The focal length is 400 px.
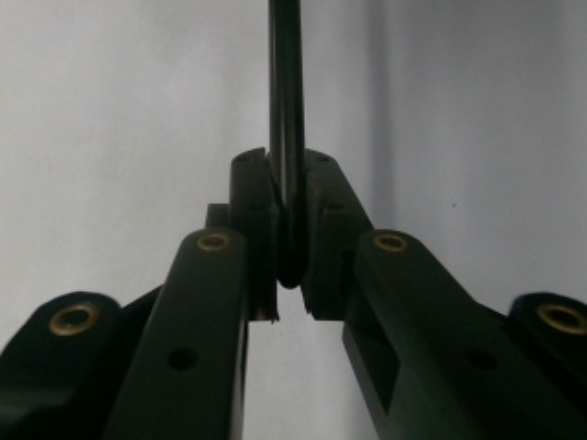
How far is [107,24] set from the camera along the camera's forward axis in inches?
7.79

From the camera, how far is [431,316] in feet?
0.207

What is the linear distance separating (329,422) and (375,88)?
12.3 centimetres

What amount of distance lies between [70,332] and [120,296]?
112 mm

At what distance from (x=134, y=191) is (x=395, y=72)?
11.9 cm

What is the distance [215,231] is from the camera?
8.2 cm

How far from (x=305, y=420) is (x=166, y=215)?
96mm

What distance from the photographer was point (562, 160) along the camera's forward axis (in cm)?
13.9

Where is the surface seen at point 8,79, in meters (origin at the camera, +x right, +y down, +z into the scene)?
(-0.158, -0.078, 0.206)

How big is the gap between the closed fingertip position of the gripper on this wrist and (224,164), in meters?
0.065

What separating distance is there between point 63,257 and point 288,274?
0.126 metres

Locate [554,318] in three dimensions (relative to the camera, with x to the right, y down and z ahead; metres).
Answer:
(0.041, 0.016, 0.067)

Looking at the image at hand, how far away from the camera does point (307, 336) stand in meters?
0.142

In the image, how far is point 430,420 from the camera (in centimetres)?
5.5

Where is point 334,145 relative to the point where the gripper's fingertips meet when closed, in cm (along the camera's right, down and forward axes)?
(2.1, -2.4, 4.9)

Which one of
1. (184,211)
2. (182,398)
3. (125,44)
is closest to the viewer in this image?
(182,398)

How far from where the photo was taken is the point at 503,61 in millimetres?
151

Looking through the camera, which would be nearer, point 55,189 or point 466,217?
point 466,217

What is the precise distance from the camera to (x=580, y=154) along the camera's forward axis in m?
0.138

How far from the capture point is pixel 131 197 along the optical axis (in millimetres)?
171

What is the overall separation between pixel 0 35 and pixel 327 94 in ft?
0.656

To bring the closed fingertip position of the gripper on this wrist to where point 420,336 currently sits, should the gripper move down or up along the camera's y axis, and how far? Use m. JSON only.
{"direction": "down", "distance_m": 0.021}

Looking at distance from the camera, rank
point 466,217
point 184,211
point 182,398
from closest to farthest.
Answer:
point 182,398
point 466,217
point 184,211

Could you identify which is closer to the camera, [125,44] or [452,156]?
[452,156]

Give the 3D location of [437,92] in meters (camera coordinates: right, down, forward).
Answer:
(0.053, -0.047, 0.153)

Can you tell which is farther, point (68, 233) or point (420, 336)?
point (68, 233)

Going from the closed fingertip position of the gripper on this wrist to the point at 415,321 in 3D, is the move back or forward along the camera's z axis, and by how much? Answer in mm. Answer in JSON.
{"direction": "back", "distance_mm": 46}
